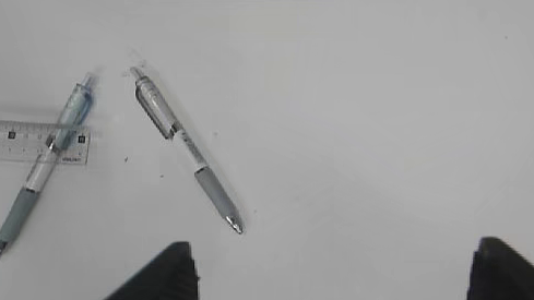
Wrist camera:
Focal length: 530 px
**Question:** Scanning the image from right to left, is the blue pen at x=39, y=176 passed before the grey pen at x=187, y=153?
(A) yes
(B) no
**Answer:** (B) no

**Question:** If the grey pen at x=187, y=153 switched sides relative to the gripper, would it end up on the camera's left?
(A) yes
(B) no
**Answer:** (B) no

**Question:** Measuring the gap starting at the gripper and ending at the blue pen at x=39, y=176, which direction would the ruler point, from the camera's view, right or left?
(A) right
(B) left
**Answer:** (B) left

